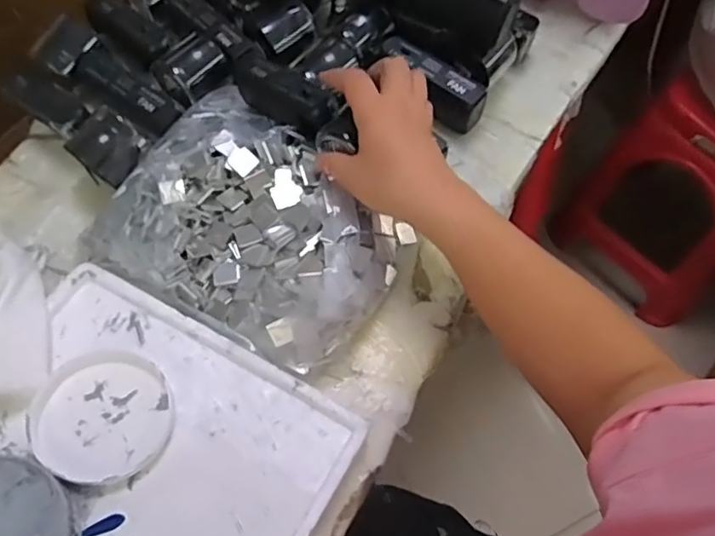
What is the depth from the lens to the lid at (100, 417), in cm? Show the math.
Edges: (27, 419), (174, 419)
Physical size across the line of sight ≈ 10.8 cm
Size in pixels = 174 - 27 = 147 px
Focal length ≈ 600 px
Distance = focal length × physical size / size in pixels = 600 × 10.8 / 147 = 44.1 cm
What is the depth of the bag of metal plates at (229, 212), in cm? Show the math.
Edges: (142, 157), (365, 322)
Physical size across the line of sight ≈ 23.0 cm
Size in pixels = √((365 - 142)² + (322 - 157)²) = 277 px
Distance = focal length × physical size / size in pixels = 600 × 23.0 / 277 = 49.8 cm
